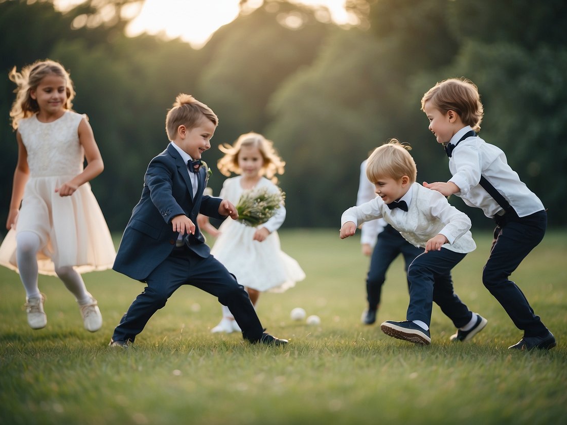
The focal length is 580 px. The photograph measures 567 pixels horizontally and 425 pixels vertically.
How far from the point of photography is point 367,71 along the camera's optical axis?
113 feet

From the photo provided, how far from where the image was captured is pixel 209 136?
4667 mm

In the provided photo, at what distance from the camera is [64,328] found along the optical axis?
235 inches

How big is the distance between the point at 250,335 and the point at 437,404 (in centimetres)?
226

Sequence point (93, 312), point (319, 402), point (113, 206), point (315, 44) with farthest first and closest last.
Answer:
point (315, 44), point (113, 206), point (93, 312), point (319, 402)

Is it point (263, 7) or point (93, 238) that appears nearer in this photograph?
point (93, 238)

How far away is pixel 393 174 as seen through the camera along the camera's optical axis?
4274 millimetres

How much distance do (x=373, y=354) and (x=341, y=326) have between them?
2553 mm

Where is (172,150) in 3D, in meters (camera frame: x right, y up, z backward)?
(-0.85, 0.48, -4.44)

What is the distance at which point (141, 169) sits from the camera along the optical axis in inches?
1319

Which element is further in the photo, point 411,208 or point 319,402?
point 411,208

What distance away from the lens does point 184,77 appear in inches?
1525

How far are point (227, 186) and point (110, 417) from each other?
13.9 ft

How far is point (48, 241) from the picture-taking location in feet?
17.3

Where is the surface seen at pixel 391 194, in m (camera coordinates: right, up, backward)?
(0.81, 0.13, -4.32)

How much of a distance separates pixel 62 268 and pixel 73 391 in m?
2.37

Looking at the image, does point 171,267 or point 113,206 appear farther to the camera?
point 113,206

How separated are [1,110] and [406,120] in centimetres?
2187

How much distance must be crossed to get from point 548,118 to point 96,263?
2405cm

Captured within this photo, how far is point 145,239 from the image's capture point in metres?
4.34

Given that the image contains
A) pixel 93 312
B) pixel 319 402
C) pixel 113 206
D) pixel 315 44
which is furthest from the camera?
pixel 315 44

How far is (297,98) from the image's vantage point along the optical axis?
35.0 metres

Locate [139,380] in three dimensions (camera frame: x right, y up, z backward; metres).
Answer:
(-0.74, -0.86, -2.98)
